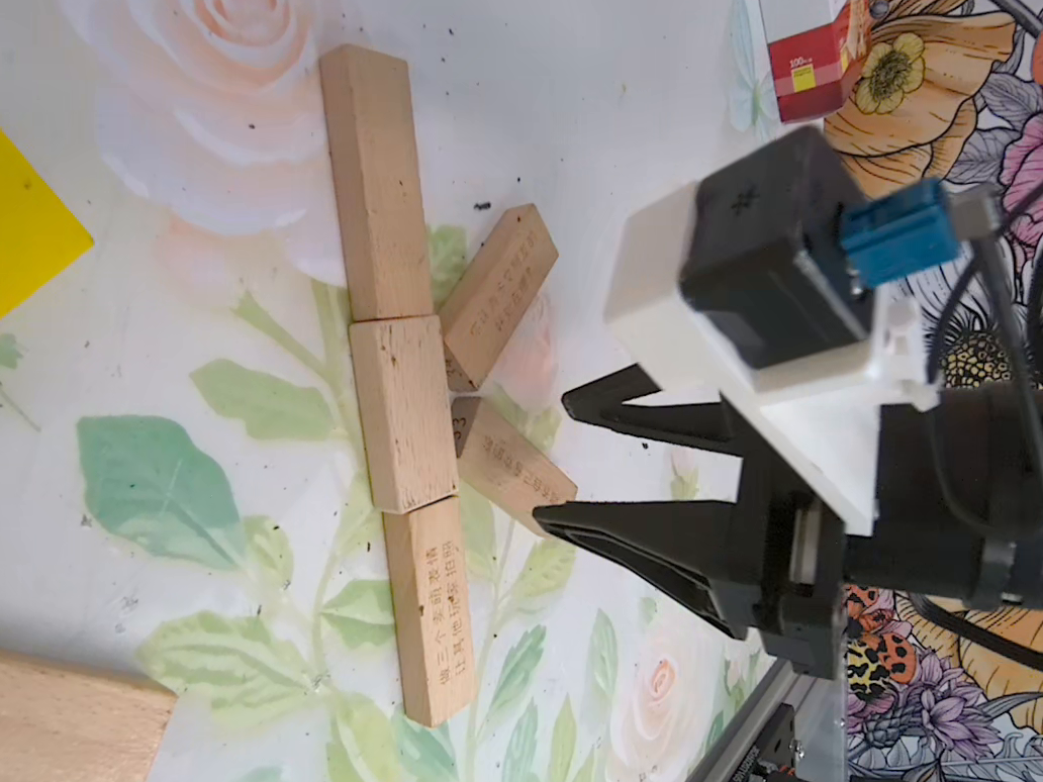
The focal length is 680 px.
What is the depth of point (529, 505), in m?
0.291
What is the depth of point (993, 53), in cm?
59.1
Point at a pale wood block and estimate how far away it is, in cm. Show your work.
Pixel: (398, 347)
Endpoints: (360, 419), (449, 408)
Span in the image = sqrt((449 - 360)^2 + (419 - 408)^2) = 90 px
Physical span: about 3.0 cm
Depth = focal length * physical span / span in the image = 680 * 3.0 / 90 = 22.7 cm
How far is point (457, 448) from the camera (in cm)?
25.7
